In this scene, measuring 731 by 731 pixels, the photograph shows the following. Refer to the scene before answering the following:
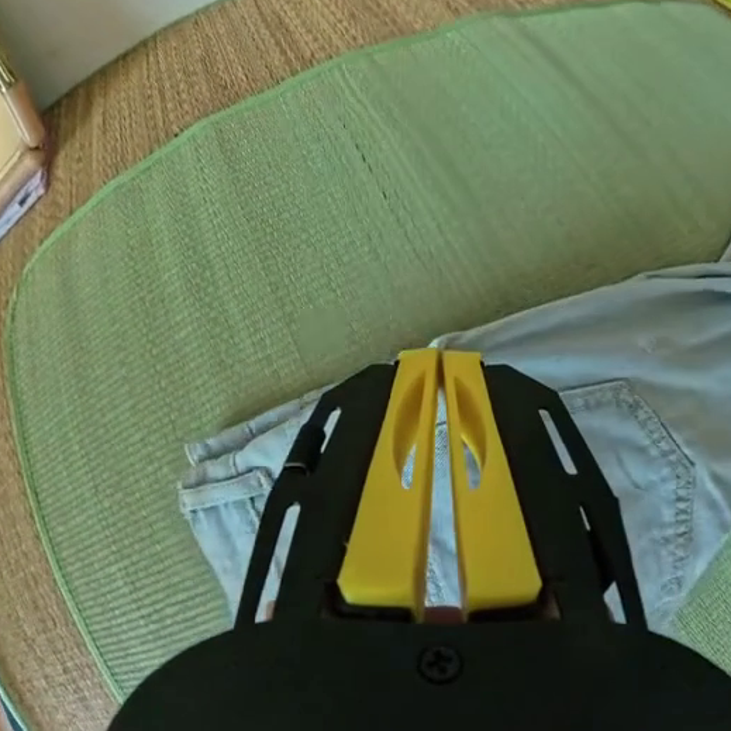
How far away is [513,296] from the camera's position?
28.8cm

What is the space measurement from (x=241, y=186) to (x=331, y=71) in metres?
0.169

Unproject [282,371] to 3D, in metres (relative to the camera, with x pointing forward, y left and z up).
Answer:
(0.311, 0.066, -0.004)

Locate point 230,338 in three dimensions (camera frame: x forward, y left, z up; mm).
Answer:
(324, 113, 22)

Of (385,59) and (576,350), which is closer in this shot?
(576,350)

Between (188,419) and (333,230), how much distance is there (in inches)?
7.80

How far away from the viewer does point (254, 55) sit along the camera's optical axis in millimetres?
397

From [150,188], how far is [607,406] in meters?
0.486

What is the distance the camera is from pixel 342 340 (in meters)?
0.306

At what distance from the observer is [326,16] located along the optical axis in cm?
39.4

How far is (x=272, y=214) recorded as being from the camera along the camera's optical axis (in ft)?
1.117

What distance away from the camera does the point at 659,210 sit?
277 mm

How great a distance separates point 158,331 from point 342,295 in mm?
175

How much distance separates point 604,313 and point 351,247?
209 millimetres

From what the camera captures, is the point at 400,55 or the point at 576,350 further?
the point at 400,55

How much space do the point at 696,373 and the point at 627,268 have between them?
0.348 ft

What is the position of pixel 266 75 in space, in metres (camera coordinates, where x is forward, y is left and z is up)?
(0.386, 0.129, 0.331)

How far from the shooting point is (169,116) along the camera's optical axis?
39.9 centimetres

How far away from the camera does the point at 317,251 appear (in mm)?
325

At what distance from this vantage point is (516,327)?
0.898 feet
